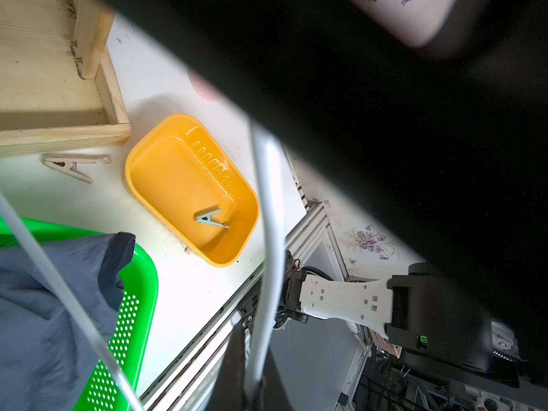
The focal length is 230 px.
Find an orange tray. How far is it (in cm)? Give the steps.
Position in the image: (185, 180)
Edges: (164, 223), (230, 159)
Size in pixels = sqrt((230 - 164)**2 + (223 - 159)**2) = 92 px
True size ~ 16.1 cm
Distance from the camera = focal length * true size / size in pixels = 230 * 16.1 / 92 = 40.3 cm
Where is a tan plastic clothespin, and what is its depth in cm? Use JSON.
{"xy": [62, 163], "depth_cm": 32.3}
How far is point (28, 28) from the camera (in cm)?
30.8
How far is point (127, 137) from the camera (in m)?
0.35
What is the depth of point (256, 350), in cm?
7.0
